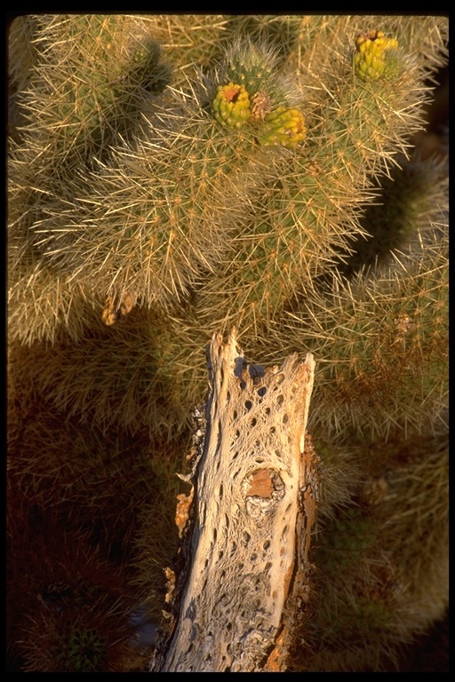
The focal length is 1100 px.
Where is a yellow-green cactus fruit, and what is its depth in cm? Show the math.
Pixel: (374, 56)
Edge pixels: (371, 80), (377, 31)
Size in the image = sqrt((377 - 371)^2 + (80 - 31)^2) = 49 px
Physical size ≈ 2.8 cm
Depth = focal length * physical size / size in the image = 1100 * 2.8 / 49 = 62.9 cm
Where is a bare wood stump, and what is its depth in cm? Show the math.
Pixel: (243, 520)
Edge pixels: (222, 670), (262, 368)
Size in the image = sqrt((262 - 222)^2 + (670 - 368)^2) = 305 px
Physical size ≈ 16.1 cm
Depth = focal length * physical size / size in the image = 1100 * 16.1 / 305 = 58.1 cm
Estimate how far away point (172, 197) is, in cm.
61.9
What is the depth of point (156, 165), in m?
0.624
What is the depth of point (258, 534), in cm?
57.8
